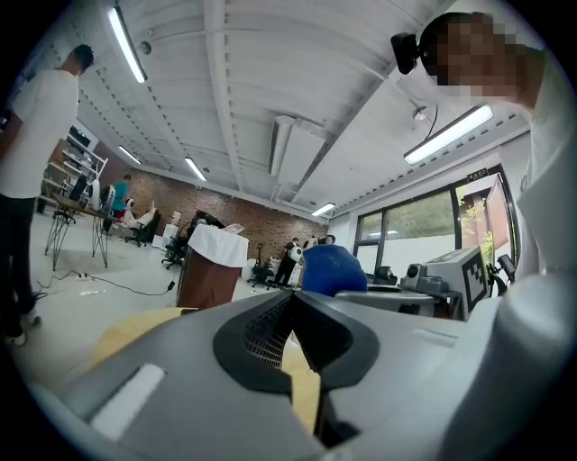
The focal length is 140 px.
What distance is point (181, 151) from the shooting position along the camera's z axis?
2.941m

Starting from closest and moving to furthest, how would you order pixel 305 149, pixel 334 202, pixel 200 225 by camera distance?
1. pixel 200 225
2. pixel 305 149
3. pixel 334 202

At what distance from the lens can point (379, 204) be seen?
2963 mm

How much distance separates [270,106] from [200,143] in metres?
2.227

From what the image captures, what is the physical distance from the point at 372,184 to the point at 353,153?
1012 mm

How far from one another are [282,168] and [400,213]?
272.2cm

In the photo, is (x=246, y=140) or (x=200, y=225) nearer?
(x=200, y=225)

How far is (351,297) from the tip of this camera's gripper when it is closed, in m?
0.049

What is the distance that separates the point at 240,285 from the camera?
2959mm

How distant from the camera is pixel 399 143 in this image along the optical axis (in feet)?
5.098

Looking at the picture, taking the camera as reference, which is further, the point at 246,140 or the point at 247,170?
the point at 247,170

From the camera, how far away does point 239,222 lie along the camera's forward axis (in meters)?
4.376

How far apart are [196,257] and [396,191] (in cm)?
340.4

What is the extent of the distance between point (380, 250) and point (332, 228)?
2.118m

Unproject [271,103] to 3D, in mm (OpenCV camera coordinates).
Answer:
(-272, -1752, 1547)

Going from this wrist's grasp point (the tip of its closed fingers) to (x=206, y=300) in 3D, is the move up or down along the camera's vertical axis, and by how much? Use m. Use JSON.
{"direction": "down", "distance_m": 0.513}

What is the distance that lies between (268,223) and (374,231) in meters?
3.278

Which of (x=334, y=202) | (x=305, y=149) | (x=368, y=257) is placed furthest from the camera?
(x=334, y=202)

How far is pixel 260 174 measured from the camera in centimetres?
359.1

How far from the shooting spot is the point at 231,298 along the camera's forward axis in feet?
3.179

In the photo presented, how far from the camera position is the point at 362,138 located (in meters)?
1.745

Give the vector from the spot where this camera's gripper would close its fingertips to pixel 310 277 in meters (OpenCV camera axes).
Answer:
(0.014, 0.006, 0.036)

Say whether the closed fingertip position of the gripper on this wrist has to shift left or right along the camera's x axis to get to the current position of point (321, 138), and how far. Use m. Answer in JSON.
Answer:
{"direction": "right", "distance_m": 0.413}

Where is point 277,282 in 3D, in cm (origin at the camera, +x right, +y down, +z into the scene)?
(-39.1, 165.0, 371.1)

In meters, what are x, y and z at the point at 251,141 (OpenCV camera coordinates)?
(-0.806, -1.693, 2.448)

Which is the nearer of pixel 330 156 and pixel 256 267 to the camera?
pixel 330 156

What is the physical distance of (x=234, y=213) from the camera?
4410 millimetres
